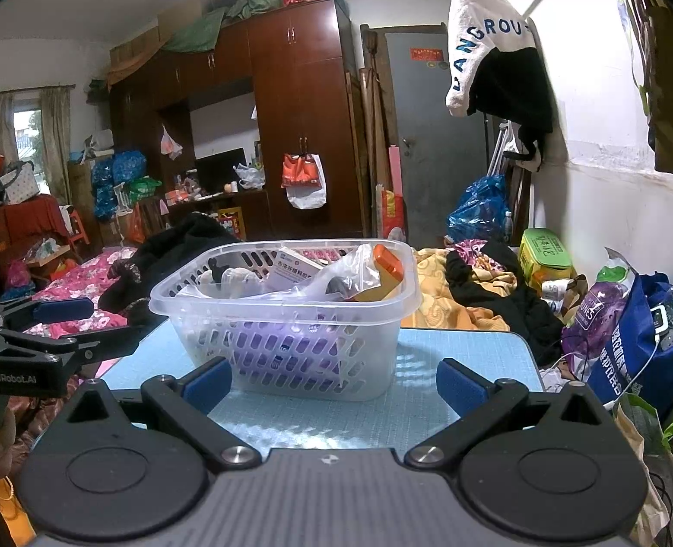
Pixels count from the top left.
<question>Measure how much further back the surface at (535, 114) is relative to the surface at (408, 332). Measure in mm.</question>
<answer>543 millimetres</answer>
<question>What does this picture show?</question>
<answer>A black gripper with blue pads faces a see-through basket of assorted items on a light blue table, in a cluttered room with a large wooden wardrobe, piles of clothes and many bags.</answer>
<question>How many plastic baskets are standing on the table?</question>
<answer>There is one plastic basket on the table.</answer>
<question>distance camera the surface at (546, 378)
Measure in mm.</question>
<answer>681 millimetres</answer>
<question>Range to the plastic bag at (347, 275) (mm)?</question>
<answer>312 millimetres</answer>
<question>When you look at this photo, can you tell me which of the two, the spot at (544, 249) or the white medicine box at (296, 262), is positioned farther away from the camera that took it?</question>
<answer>The spot at (544, 249)</answer>
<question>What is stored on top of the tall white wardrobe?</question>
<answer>The wardrobe is dark brown, not white; boxes and cloths are on top.</answer>
